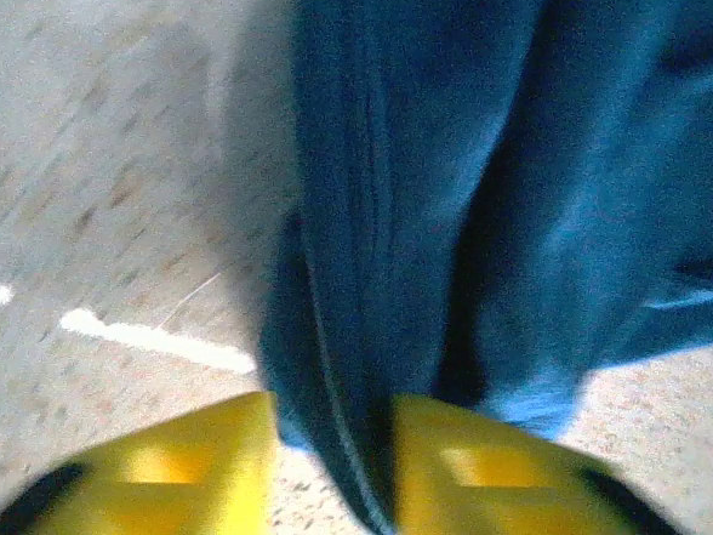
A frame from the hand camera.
Check: the navy cloth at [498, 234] lies to the left of the end effector? (Y/N)
Answer:
N
gripper pushed 80 mm where it points... still short of the navy cloth? (Y/N)
Answer:
N
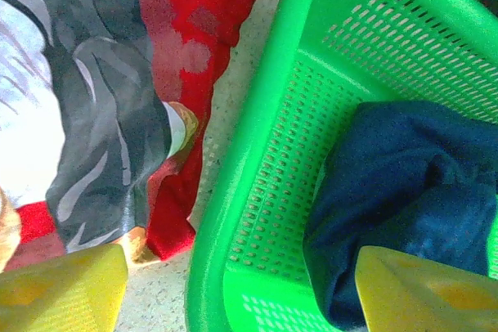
Check: the navy cloth at [408, 187] lies to the left of the end effector? (Y/N)
Answer:
N
gripper pushed 74 mm where it points... still short of the navy cloth at [408, 187]? (Y/N)
Answer:
Y
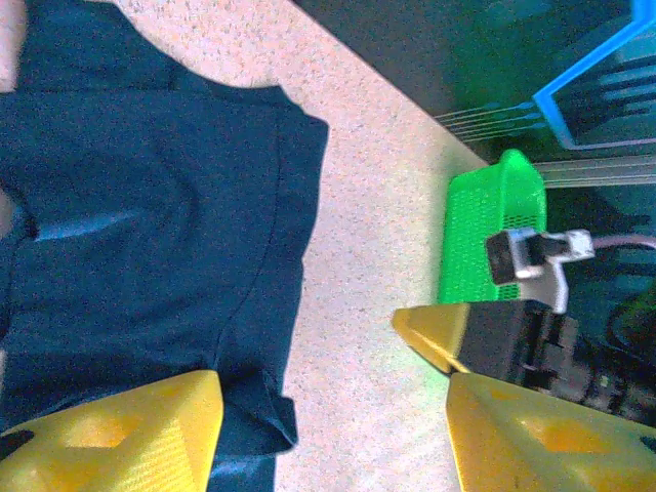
Check: the navy cloth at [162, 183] lies to the left of the end effector? (Y/N)
Answer:
Y
gripper pushed 100 mm where it points... still short of the navy cloth? (Y/N)
Answer:
Y
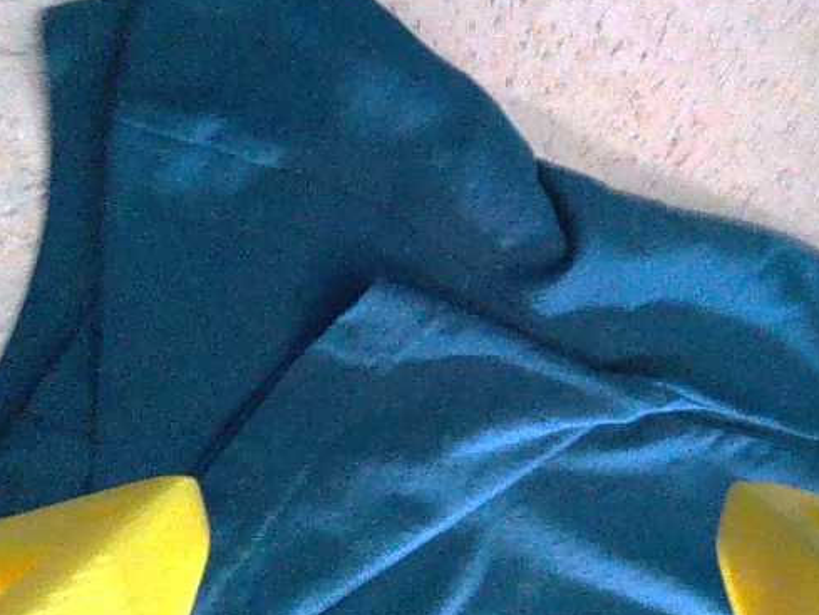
gripper pushed 200 mm where it points... still short of the navy cloth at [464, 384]? (Y/N)
Answer:
N
